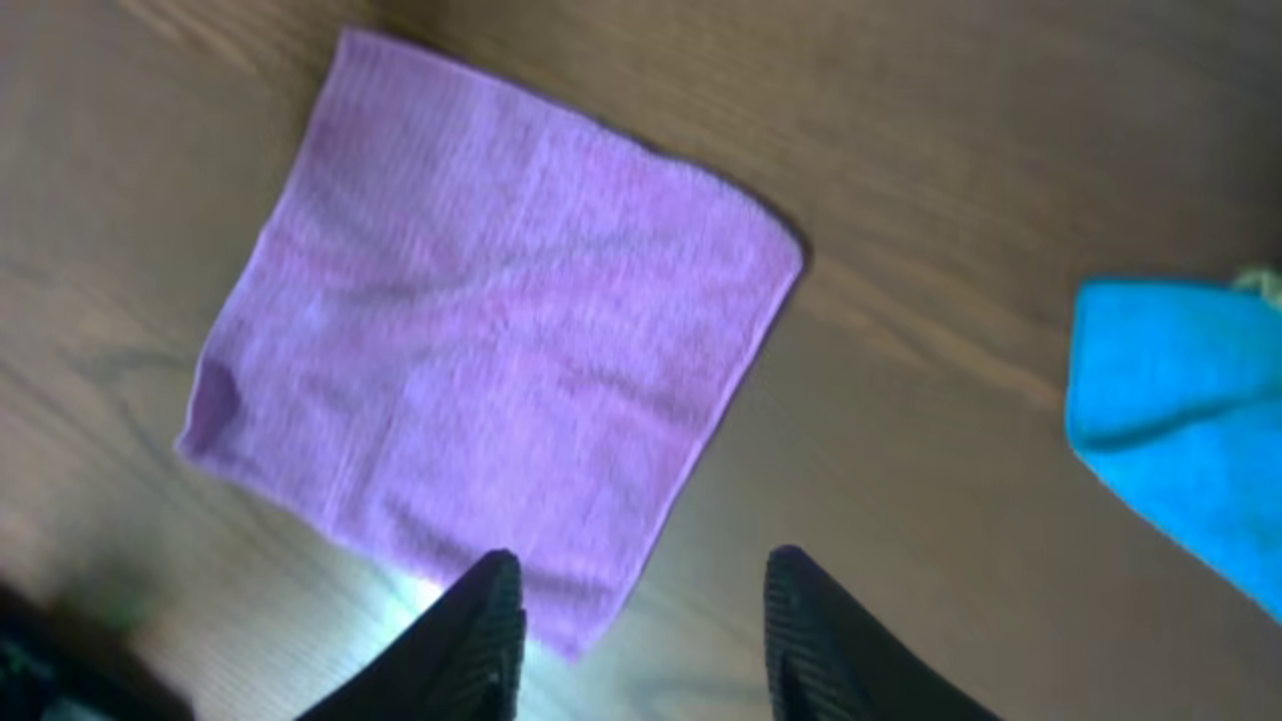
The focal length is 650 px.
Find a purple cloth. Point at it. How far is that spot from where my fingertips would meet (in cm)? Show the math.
Where the fingertips would meet: pixel (633, 596), depth ≈ 9.5 cm
Purple cloth: pixel (487, 333), depth ≈ 37.2 cm
Forward = object depth - fingertip depth = 37.2 - 9.5 = 27.7 cm
Right of the fingertips ≈ -8.4 cm
Down from the fingertips ≈ -4.9 cm
Distance = √(forward² + right² + down²) = √(27.7² + (-8.4)² + (-4.9)²) = 29.4 cm
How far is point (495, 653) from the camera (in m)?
0.08
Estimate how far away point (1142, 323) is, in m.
0.32
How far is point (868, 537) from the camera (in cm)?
33.9
